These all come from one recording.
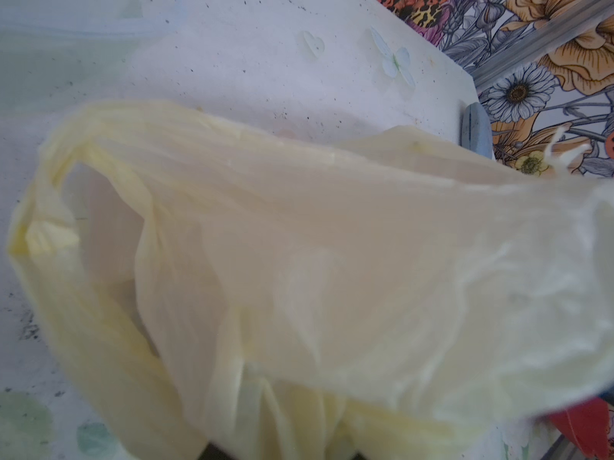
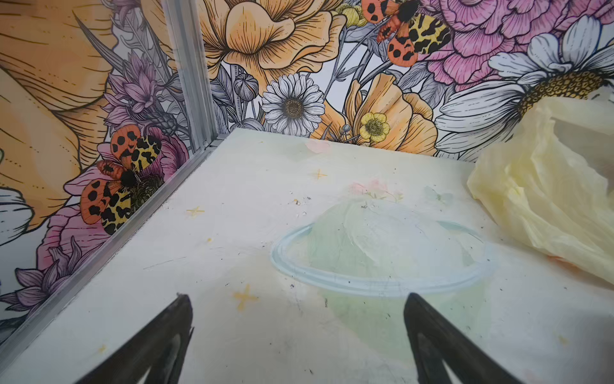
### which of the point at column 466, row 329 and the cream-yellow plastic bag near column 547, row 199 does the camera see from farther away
cream-yellow plastic bag near column 547, row 199

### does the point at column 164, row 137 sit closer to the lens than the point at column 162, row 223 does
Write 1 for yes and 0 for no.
0

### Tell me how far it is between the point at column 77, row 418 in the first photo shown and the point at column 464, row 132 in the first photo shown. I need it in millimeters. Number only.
635

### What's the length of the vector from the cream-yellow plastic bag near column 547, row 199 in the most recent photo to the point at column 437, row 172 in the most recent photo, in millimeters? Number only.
154

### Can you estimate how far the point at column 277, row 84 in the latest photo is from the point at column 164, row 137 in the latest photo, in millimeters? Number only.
223

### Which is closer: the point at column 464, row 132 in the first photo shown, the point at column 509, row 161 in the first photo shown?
point at column 464, row 132 in the first photo shown

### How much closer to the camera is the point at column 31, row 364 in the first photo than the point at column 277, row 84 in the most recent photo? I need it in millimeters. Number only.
296

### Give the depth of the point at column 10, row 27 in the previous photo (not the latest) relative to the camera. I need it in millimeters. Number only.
145

